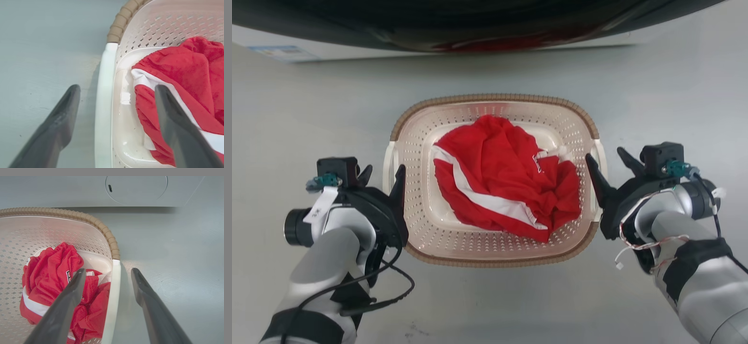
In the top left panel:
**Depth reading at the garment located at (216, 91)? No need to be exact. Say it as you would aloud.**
twenty-one centimetres

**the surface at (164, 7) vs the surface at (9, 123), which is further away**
the surface at (9, 123)

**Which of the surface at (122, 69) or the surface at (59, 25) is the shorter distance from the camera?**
the surface at (122, 69)

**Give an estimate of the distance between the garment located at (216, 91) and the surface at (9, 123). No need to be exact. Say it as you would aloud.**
twenty-six centimetres

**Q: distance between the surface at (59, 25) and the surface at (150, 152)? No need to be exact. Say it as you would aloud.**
twenty-three centimetres

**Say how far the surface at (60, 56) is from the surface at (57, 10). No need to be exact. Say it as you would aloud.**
seven centimetres

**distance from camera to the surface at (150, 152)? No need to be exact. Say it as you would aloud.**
twenty-six centimetres

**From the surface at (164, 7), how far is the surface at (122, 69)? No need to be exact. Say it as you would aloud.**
nine centimetres

